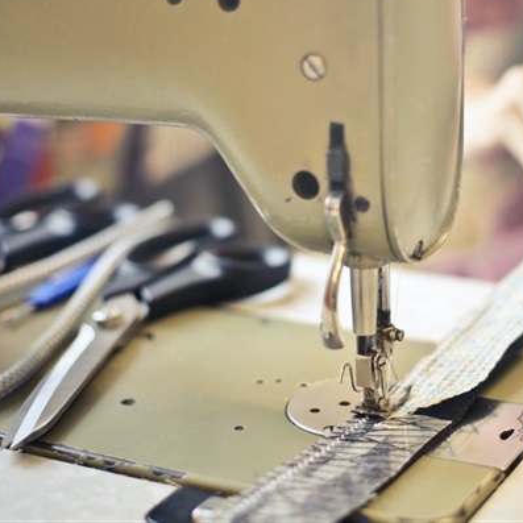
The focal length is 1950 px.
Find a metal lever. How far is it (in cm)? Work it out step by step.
Pixel: (335, 270)
Edges: (331, 348), (336, 191)
Apparent span = sqrt((336 - 331)^2 + (348 - 191)^2) = 157 px
Physical span: about 6.2 cm
Distance = focal length * physical span / apparent span = 1950 * 6.2 / 157 = 77.0 cm
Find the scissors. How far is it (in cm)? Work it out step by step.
Pixel: (149, 299)
Edges: (1, 441), (281, 247)
Apparent span = sqrt((281 - 1)^2 + (441 - 247)^2) = 341 px
Physical span: about 16.4 cm
Distance = focal length * physical span / apparent span = 1950 * 16.4 / 341 = 93.8 cm
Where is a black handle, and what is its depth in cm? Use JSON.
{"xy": [55, 232], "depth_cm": 101.7}
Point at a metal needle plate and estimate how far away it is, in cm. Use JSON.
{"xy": [464, 445], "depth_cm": 78.8}
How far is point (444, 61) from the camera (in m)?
0.756
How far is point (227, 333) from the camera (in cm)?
90.8
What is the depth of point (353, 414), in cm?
80.7
